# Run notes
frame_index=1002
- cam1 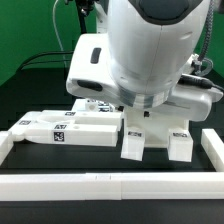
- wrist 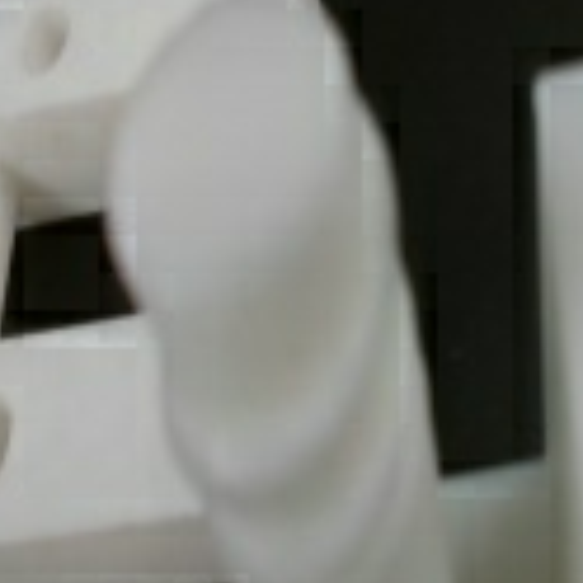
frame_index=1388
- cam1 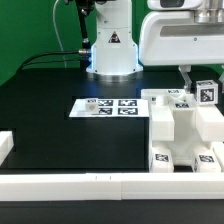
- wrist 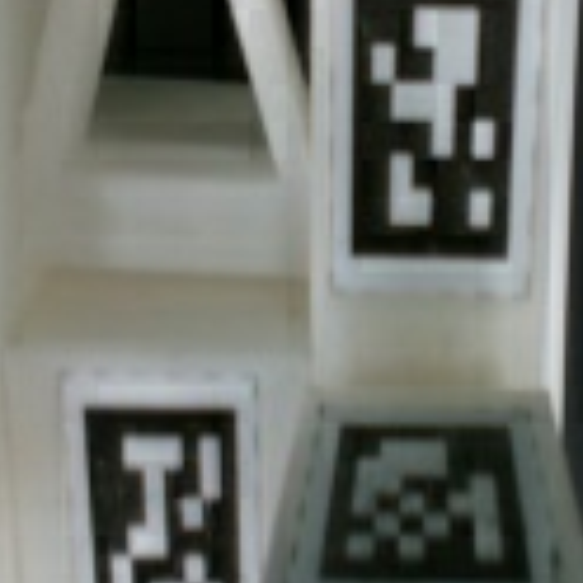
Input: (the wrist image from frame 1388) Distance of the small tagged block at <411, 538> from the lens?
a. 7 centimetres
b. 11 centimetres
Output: a
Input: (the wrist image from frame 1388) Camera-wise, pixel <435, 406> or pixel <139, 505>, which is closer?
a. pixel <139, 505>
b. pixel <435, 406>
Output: b
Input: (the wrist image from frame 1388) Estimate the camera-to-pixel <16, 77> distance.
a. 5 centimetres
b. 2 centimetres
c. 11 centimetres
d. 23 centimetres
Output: c
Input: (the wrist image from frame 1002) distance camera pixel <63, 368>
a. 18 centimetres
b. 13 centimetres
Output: a
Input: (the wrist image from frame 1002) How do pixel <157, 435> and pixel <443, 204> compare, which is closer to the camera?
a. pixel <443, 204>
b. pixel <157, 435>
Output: b
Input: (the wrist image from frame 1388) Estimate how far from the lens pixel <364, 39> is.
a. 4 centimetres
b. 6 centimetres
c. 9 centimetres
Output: c
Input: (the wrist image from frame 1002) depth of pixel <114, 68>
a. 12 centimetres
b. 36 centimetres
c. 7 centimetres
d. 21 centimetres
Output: d
